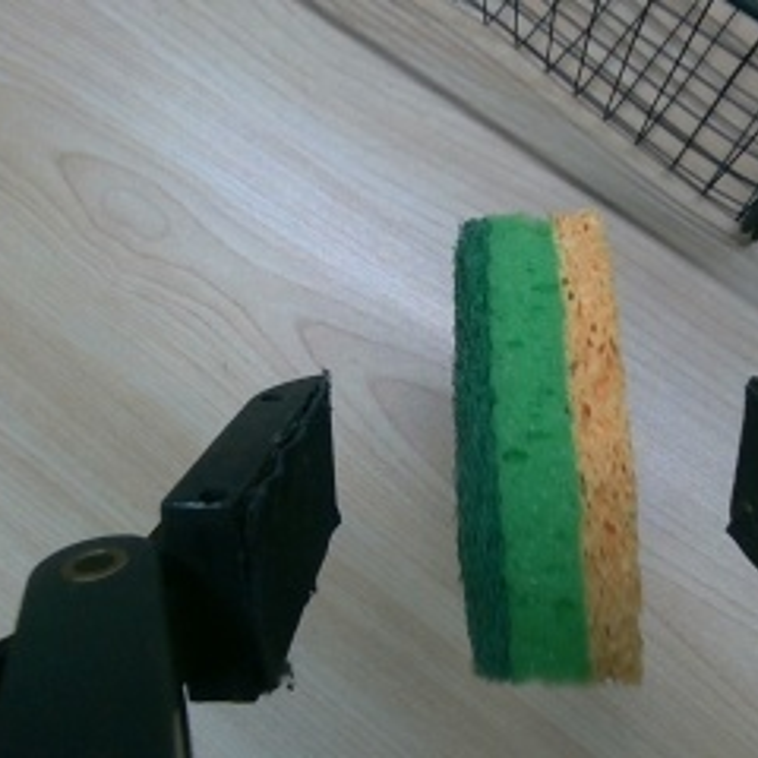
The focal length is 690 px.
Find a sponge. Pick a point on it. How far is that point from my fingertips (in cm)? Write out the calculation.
Where the fingertips would meet: pixel (530, 418), depth ≈ 11.2 cm
Sponge: pixel (547, 563), depth ≈ 10.5 cm
Ahead = object depth - fingertip depth = 10.5 - 11.2 = -0.7 cm
Right of the fingertips ≈ 0.2 cm
Down from the fingertips ≈ 2.2 cm
Distance = √(ahead² + right² + down²) = √((-0.7)² + 0.2² + 2.2²) = 2.3 cm
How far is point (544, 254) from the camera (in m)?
0.117
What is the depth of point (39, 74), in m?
0.227
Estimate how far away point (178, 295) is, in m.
0.215
